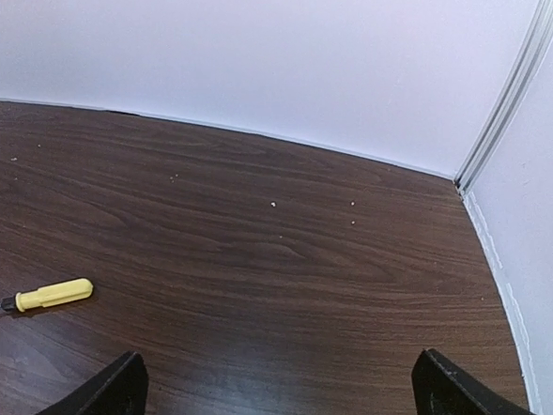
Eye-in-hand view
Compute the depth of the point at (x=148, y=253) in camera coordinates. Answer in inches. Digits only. 12.6
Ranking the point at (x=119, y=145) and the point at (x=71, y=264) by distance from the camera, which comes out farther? point at (x=119, y=145)
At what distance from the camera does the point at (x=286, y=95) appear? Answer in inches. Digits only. 19.6
